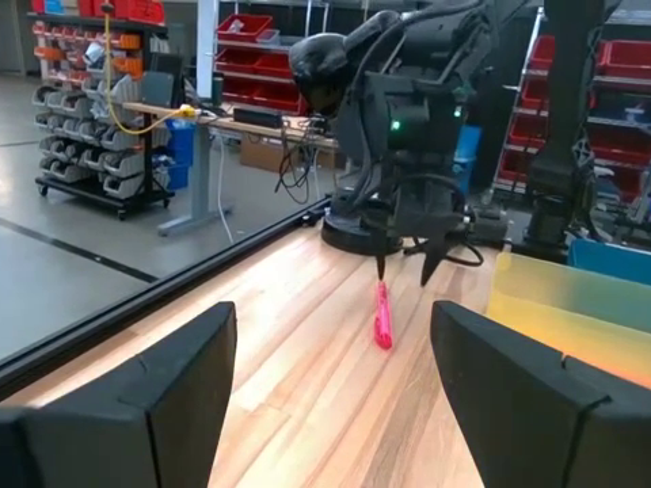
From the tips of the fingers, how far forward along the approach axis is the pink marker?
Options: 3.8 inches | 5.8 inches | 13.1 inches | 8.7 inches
13.1 inches
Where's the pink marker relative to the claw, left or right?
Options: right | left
right
